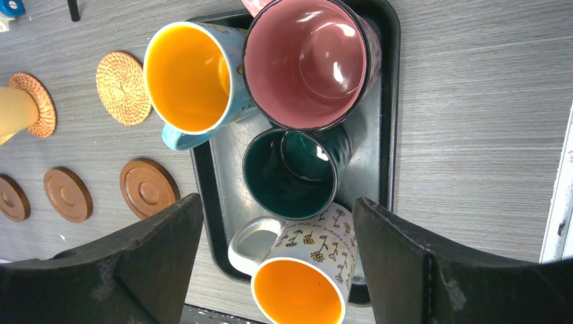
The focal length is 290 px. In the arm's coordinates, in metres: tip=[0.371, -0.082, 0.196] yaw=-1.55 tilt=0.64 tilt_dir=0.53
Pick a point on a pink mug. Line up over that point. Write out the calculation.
Pink mug: at (313, 52)
Spot straight below the gripper: (321, 151)
Gap right in the image ≈ -0.028 m
Gap up in the image ≈ 0.080 m
Image right, in the arm's axes = (cos(yaw), sin(yaw)) = (cos(-1.55), sin(-1.55)) = (0.021, -1.000)
Image up, in the arm's axes = (-sin(yaw), cos(yaw)) = (1.000, 0.021)
Move = gap right × image right + gap up × image up = -0.028 × (0.021, -1.000) + 0.080 × (1.000, 0.021) = (0.079, 0.030) m
Goal = tip + move = (0.371, -0.082) + (0.079, 0.030) = (0.450, -0.052) m
Distance to move = √(0.079² + 0.030²) = 0.085 m
Lined up to begin with (within 0.02 m)? 0.085 ≥ 0.02, so no
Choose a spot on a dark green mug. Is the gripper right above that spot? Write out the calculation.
Dark green mug: at (295, 161)
Spot straight below the gripper: (321, 151)
Gap right in the image ≈ -0.047 m
Gap up in the image ≈ -0.038 m
Image right, in the arm's axes = (cos(yaw), sin(yaw)) = (cos(-1.55), sin(-1.55)) = (0.021, -1.000)
Image up, in the arm's axes = (-sin(yaw), cos(yaw)) = (1.000, 0.021)
Move = gap right × image right + gap up × image up = -0.047 × (0.021, -1.000) + (-0.038) × (1.000, 0.021) = (-0.039, 0.046) m
Goal = tip + move = (0.371, -0.082) + (-0.039, 0.046) = (0.332, -0.036) m
Distance to move = √((-0.039)² + 0.046²) = 0.060 m
Lined up (within 0.02 m)? 0.060 ≥ 0.02, so no
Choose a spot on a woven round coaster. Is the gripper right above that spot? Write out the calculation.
Woven round coaster: at (120, 84)
Spot straight below the gripper: (321, 151)
Gap right in the image ≈ -0.299 m
Gap up in the image ≈ 0.044 m
Image right, in the arm's axes = (cos(yaw), sin(yaw)) = (cos(-1.55), sin(-1.55)) = (0.021, -1.000)
Image up, in the arm's axes = (-sin(yaw), cos(yaw)) = (1.000, 0.021)
Move = gap right × image right + gap up × image up = -0.299 × (0.021, -1.000) + 0.044 × (1.000, 0.021) = (0.038, 0.300) m
Goal = tip + move = (0.371, -0.082) + (0.038, 0.300) = (0.409, 0.218) m
Distance to move = √(0.038² + 0.300²) = 0.302 m
Lined up (within 0.02 m)? 0.302 ≥ 0.02, so no
